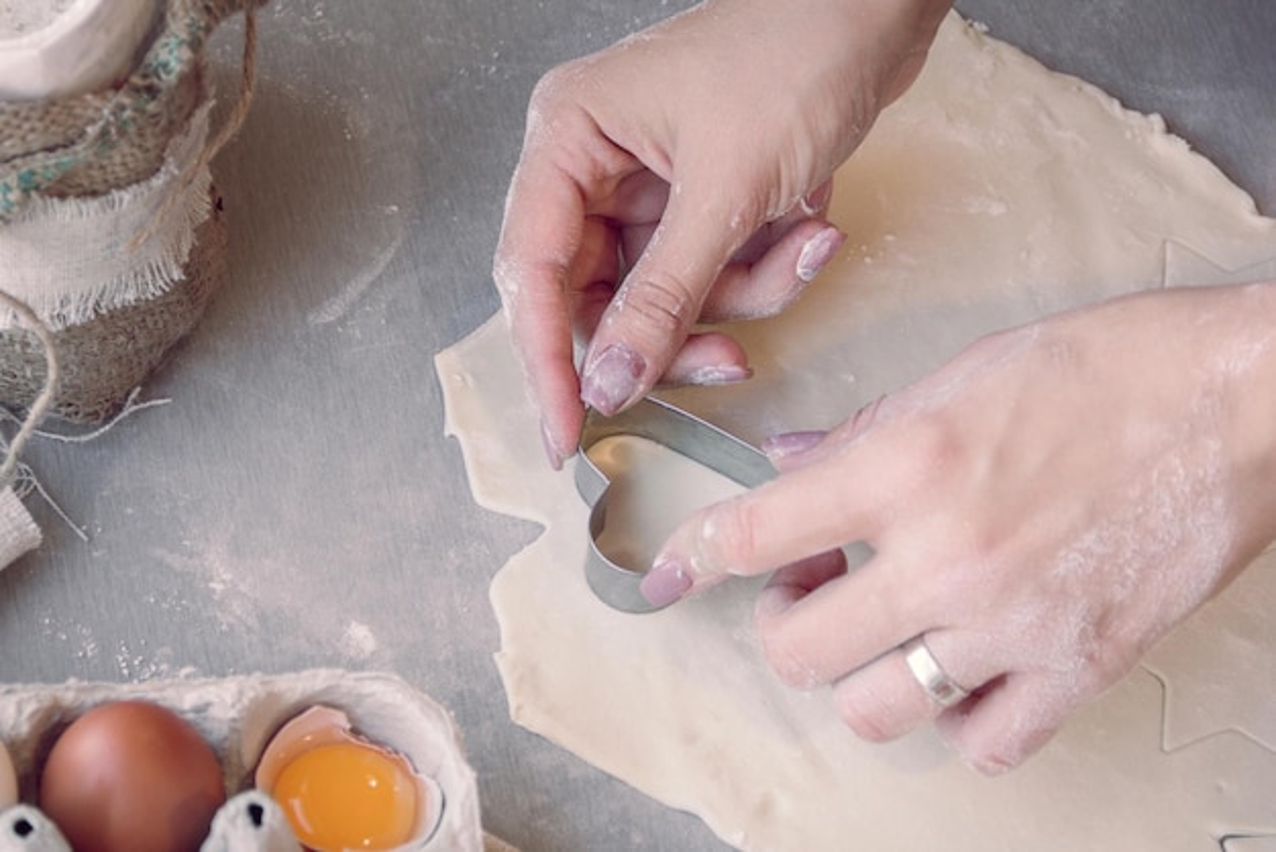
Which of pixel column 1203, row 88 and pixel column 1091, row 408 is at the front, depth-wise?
pixel column 1091, row 408
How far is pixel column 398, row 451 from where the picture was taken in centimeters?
57.1 cm
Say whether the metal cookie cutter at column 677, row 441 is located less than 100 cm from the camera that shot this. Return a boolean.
true
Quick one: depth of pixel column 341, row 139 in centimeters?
61.3 cm
